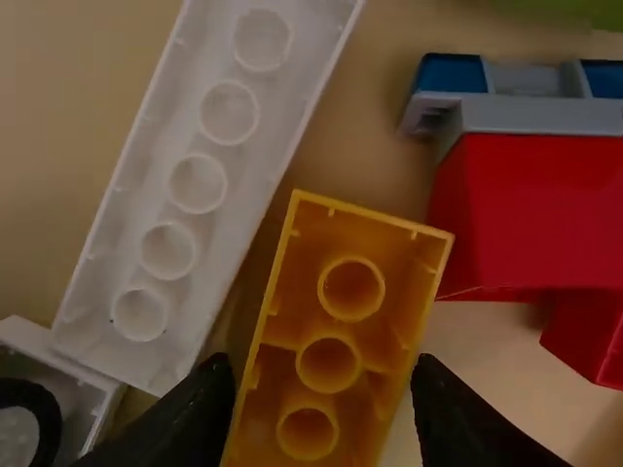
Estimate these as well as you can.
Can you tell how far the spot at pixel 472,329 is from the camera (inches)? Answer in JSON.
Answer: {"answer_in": 3.9}
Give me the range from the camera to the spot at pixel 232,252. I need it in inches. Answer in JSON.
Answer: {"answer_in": 3.4}
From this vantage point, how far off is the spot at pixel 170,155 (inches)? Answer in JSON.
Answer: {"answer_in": 3.3}
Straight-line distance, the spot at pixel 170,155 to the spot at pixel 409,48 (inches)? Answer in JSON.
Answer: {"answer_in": 2.4}
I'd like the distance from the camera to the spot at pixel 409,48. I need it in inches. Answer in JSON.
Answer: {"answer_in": 3.5}
